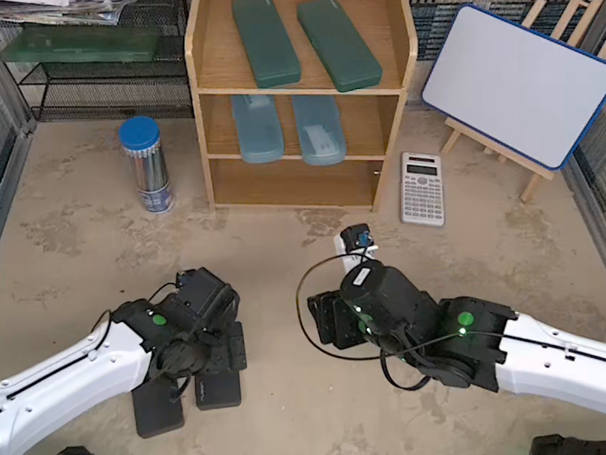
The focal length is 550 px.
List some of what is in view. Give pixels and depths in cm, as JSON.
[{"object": "black wire rack", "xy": [49, 90], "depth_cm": 118.6}, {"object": "wooden three-tier shelf", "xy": [302, 57], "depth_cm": 85.5}, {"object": "green tray on rack", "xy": [32, 41], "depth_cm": 101.2}, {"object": "blue-framed whiteboard", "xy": [542, 95], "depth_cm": 94.4}, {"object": "blue-lid metal canister", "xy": [139, 137], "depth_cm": 92.0}]
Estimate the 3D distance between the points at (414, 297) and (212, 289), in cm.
23.8
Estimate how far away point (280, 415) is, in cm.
83.7
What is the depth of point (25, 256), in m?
1.018
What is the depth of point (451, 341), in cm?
54.5
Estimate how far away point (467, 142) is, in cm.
108.7
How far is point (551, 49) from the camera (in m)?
0.954
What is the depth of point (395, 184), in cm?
109.5
